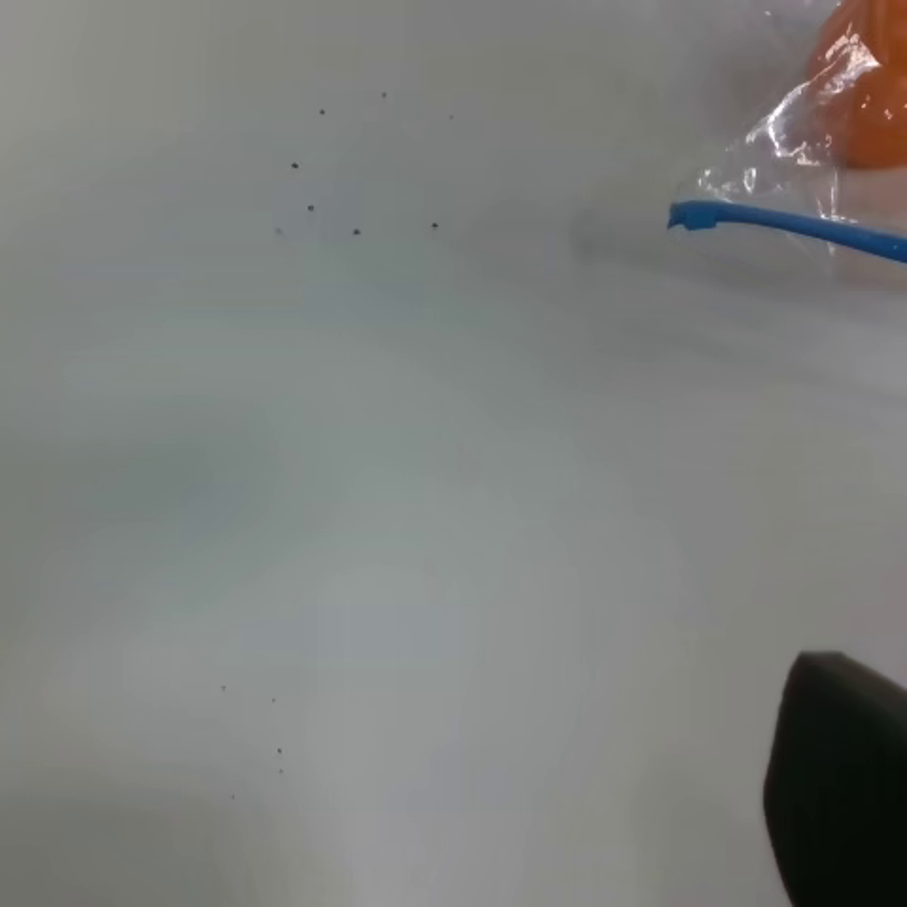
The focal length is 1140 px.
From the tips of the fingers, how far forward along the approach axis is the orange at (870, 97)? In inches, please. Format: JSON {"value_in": 15.3}
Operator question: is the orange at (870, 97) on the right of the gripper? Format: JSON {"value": true}
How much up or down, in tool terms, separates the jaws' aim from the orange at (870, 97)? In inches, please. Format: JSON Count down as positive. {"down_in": -1.1}
